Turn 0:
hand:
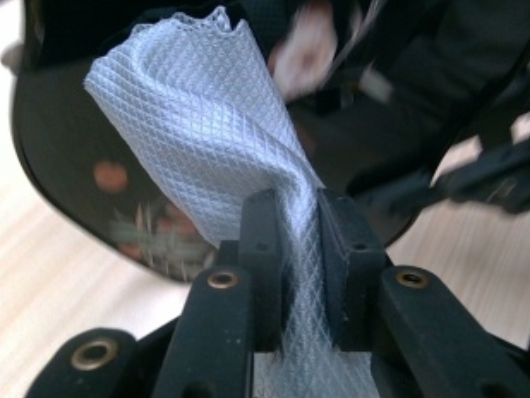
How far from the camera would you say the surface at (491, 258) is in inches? Roughly 11.1in.
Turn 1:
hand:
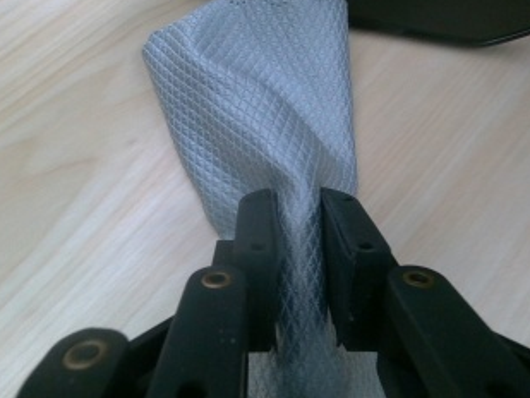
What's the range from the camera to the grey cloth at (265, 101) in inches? Roughly 3.9in.
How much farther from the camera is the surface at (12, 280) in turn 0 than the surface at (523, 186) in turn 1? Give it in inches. 4.6in.
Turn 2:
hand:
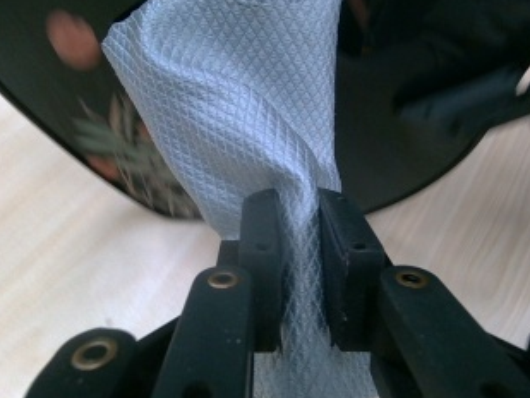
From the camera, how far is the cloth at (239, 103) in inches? Roughly 3.8in.
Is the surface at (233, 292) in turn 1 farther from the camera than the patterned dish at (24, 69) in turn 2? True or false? False.
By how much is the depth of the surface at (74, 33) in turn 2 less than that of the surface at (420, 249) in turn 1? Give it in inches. 1.2in.
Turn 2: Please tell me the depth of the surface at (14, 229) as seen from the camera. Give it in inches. Roughly 8.1in.
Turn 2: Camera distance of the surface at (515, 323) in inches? Roughly 8.3in.
